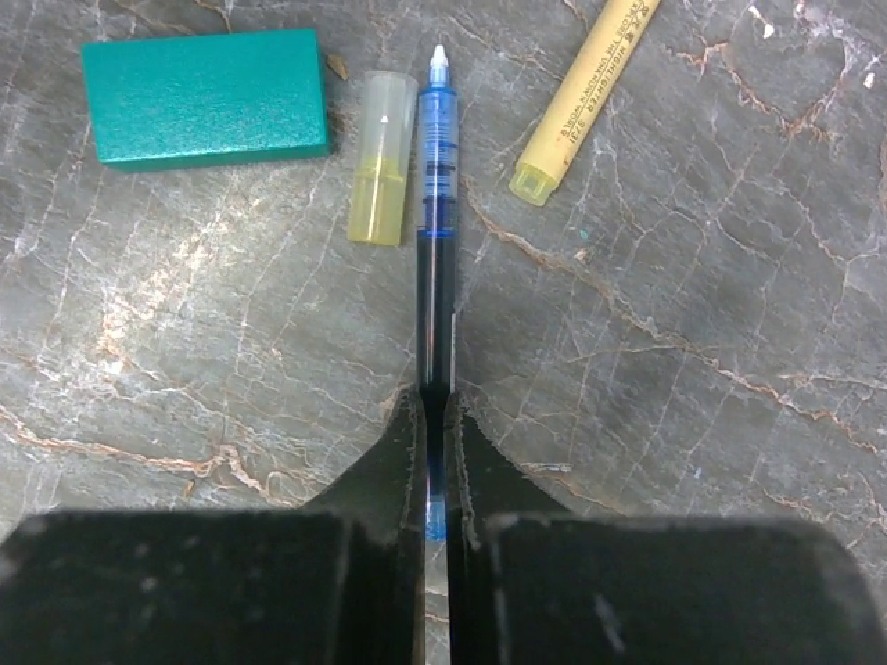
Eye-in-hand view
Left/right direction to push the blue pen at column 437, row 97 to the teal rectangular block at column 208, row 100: left.
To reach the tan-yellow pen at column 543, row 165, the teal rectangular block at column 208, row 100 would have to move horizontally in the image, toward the right.
